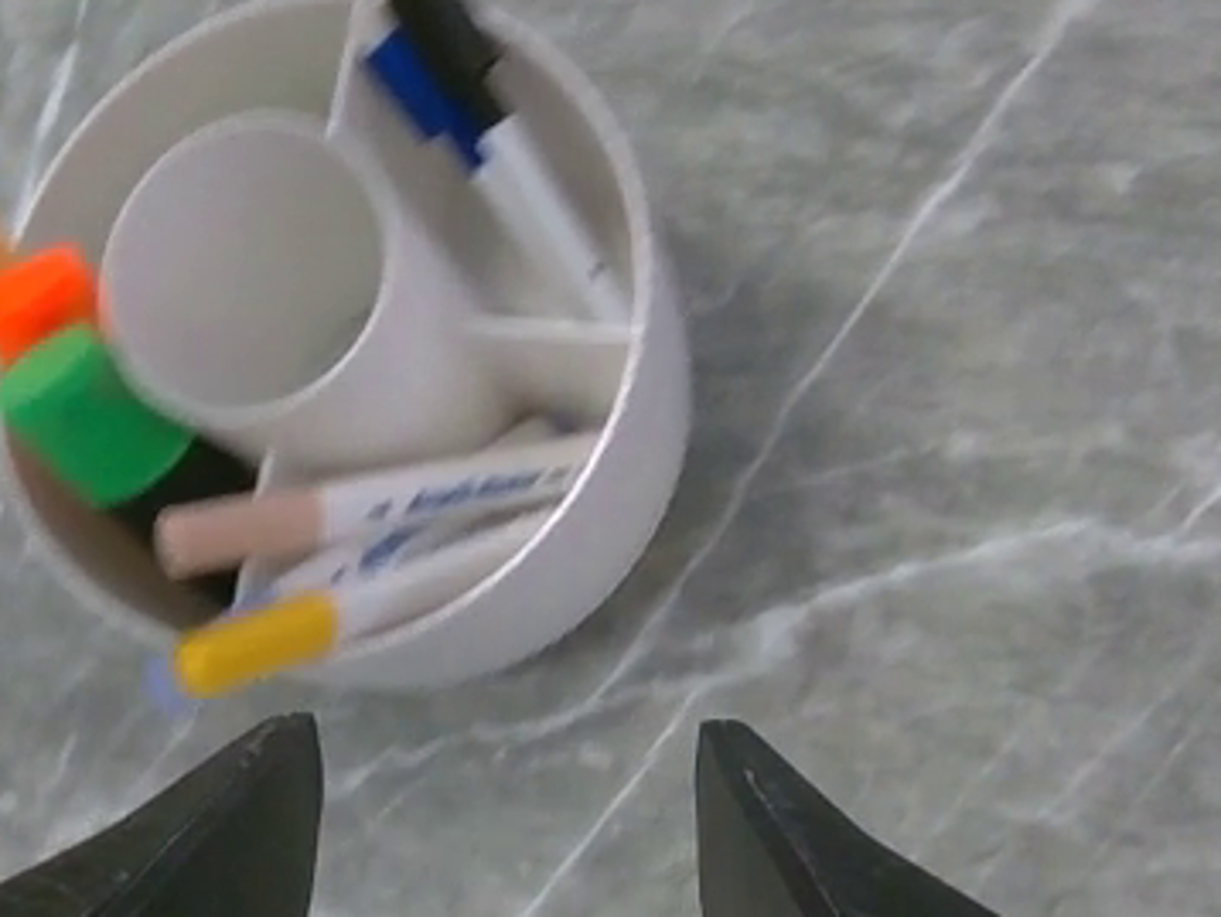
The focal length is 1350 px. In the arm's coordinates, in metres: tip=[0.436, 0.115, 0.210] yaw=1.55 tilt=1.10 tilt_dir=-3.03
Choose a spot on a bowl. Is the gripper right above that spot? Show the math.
Bowl: at (625, 421)
Spot straight below the gripper: (732, 816)
Offset right in the picture: about -0.007 m
Offset up in the picture: about 0.073 m
Picture right, in the arm's axes = (cos(yaw), sin(yaw)) = (cos(1.55), sin(1.55)) = (0.021, 1.000)
Picture up, in the arm's axes = (-sin(yaw), cos(yaw)) = (-1.000, 0.021)
Move = offset right * picture right + offset up * picture up = -0.007 * (0.021, 1.000) + 0.073 * (-1.000, 0.021) = (-0.073, -0.005) m
Target = tip + move = (0.436, 0.115) + (-0.073, -0.005) = (0.363, 0.110) m
Length of the move = sqrt((-0.073)^2 + (-0.005)^2) = 0.073 m
Lined up (within 0.02 m)? 0.073 >= 0.02, so no
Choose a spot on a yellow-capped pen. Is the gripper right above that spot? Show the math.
Yellow-capped pen: at (260, 642)
Spot straight below the gripper: (732, 816)
Offset right in the picture: about -0.071 m
Offset up in the picture: about 0.029 m
Picture right, in the arm's axes = (cos(yaw), sin(yaw)) = (cos(1.55), sin(1.55)) = (0.021, 1.000)
Picture up, in the arm's axes = (-sin(yaw), cos(yaw)) = (-1.000, 0.021)
Move = offset right * picture right + offset up * picture up = -0.071 * (0.021, 1.000) + 0.029 * (-1.000, 0.021) = (-0.030, -0.070) m
Target = tip + move = (0.436, 0.115) + (-0.030, -0.070) = (0.406, 0.045) m
Length of the move = sqrt((-0.030)^2 + (-0.070)^2) = 0.076 m
Lined up (within 0.02 m)? 0.076 >= 0.02, so no
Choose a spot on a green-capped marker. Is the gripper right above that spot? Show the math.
Green-capped marker: at (66, 410)
Spot straight below the gripper: (732, 816)
Offset right in the picture: about -0.110 m
Offset up in the picture: about 0.074 m
Picture right, in the arm's axes = (cos(yaw), sin(yaw)) = (cos(1.55), sin(1.55)) = (0.021, 1.000)
Picture up, in the arm's axes = (-sin(yaw), cos(yaw)) = (-1.000, 0.021)
Move = offset right * picture right + offset up * picture up = -0.110 * (0.021, 1.000) + 0.074 * (-1.000, 0.021) = (-0.076, -0.108) m
Target = tip + move = (0.436, 0.115) + (-0.076, -0.108) = (0.360, 0.007) m
Length of the move = sqrt((-0.076)^2 + (-0.108)^2) = 0.132 m
Lined up (within 0.02 m)? 0.132 >= 0.02, so no
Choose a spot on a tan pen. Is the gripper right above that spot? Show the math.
Tan pen: at (352, 509)
Spot straight below the gripper: (732, 816)
Offset right in the picture: about -0.062 m
Offset up in the picture: about 0.059 m
Picture right, in the arm's axes = (cos(yaw), sin(yaw)) = (cos(1.55), sin(1.55)) = (0.021, 1.000)
Picture up, in the arm's axes = (-sin(yaw), cos(yaw)) = (-1.000, 0.021)
Move = offset right * picture right + offset up * picture up = -0.062 * (0.021, 1.000) + 0.059 * (-1.000, 0.021) = (-0.060, -0.061) m
Target = tip + move = (0.436, 0.115) + (-0.060, -0.061) = (0.376, 0.054) m
Length of the move = sqrt((-0.060)^2 + (-0.061)^2) = 0.086 m
Lined up (within 0.02 m)? 0.086 >= 0.02, so no
